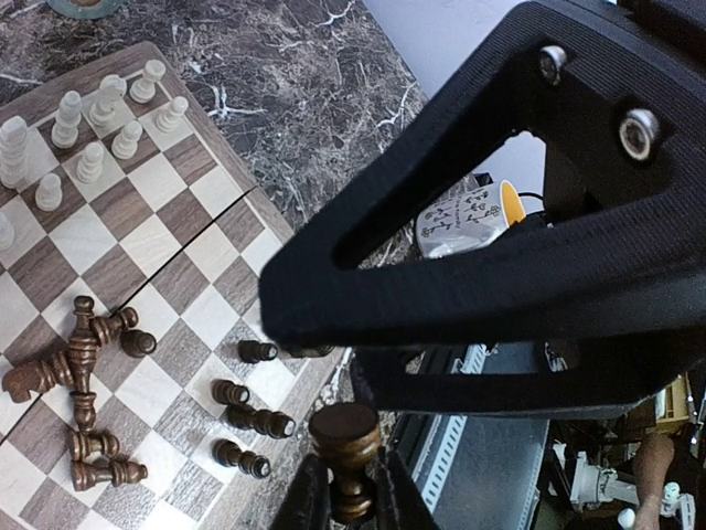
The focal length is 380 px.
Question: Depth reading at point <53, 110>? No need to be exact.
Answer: approximately 0.17 metres

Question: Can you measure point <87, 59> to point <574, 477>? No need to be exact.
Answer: approximately 1.18 metres

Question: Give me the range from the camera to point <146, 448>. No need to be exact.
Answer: approximately 0.18 metres

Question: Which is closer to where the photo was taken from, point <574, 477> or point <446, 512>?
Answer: point <446, 512>

